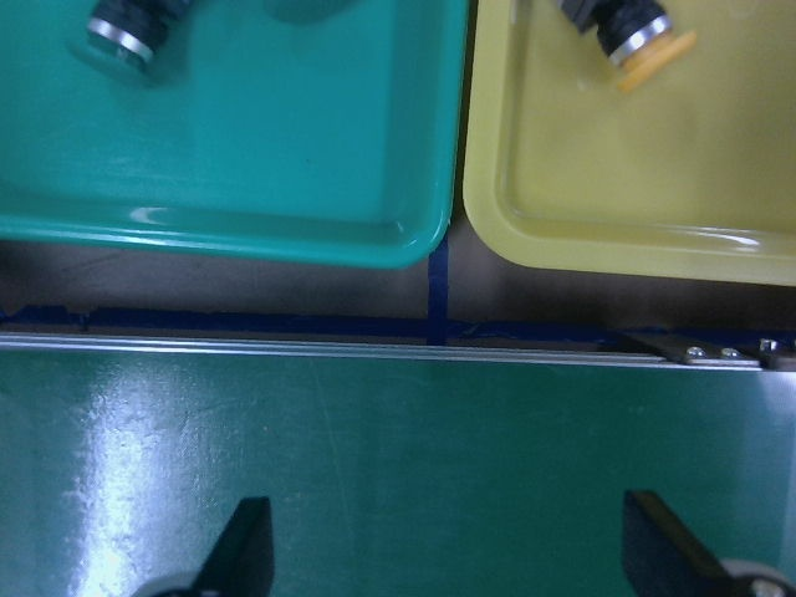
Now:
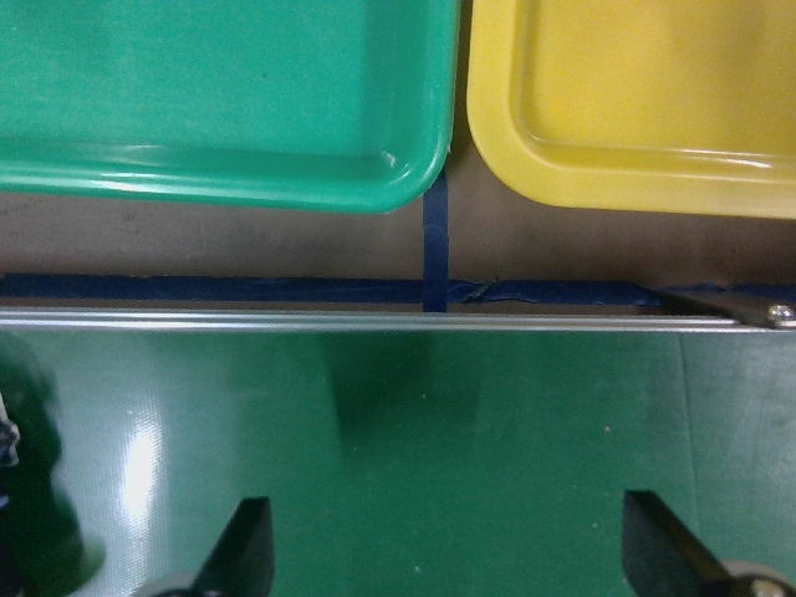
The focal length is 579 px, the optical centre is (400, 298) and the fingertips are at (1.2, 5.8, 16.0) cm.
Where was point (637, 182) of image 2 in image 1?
[594, 249]
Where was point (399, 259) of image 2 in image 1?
[408, 303]
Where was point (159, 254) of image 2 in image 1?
[220, 295]
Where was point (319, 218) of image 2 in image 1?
[346, 270]
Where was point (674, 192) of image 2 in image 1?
[624, 258]
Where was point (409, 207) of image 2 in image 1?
[417, 263]
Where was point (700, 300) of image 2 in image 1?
[644, 340]
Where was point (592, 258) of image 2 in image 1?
[562, 305]
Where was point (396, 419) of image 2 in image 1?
[398, 431]
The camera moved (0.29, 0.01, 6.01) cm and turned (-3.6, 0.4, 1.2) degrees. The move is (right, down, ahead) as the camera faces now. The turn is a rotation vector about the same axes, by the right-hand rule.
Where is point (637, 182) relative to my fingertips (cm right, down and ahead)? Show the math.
Match in image 1: (594, 249)
Lens distortion: small
With the camera's turn undone = (594, 249) rotated by (3.6, -0.4, -1.2) degrees = (590, 208)
Shift in x = 590 - 637 = -47 px
Pixels from centre = 590 - 400 = 190 px
Depth = (focal length · move right - pixels from centre · move ahead) / shift = (579 · 0.29 - 190 · 6.01) / (-47) = (167.91 - 1141.9) / (-47) = -973.99 / (-47) = 20.7 cm
Right of the camera = (x - centre x) · depth / focal length = (637 - 400) · 20.7 / 579 = 8.5 cm
Down from the camera = (y - centre y) · depth / focal length = (182 - 298) · 20.7 / 579 = -4.1 cm
From the fingertips = (right, down, depth) - fingertips = (8.5, -4.1, 20.7) - (1.2, 5.8, 16.0) = (7.3, -9.9, 4.7) cm
Between the fingers? no
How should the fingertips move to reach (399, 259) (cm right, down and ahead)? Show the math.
Match in image 1: (408, 303)
Lens distortion: small
With the camera's turn undone = (408, 303) rotated by (3.6, -0.4, -1.2) degrees = (404, 266)
Shift in y = 266 - 259 = 7 px, too small to triangulate
Depth ≈ 23.4 cm
Right of the camera = (x - centre x) · depth / focal length = (399 - 400) · 23.4 / 579 = 0.0 cm
Down from the camera = (y - centre y) · depth / focal length = (259 - 298) · 23.4 / 579 = -1.6 cm
From the fingertips = (right, down, depth) - fingertips = (0.0, -1.6, 23.4) - (1.2, 5.8, 16.0) = (-1.2, -7.4, 7.4) cm
Between the fingers? no
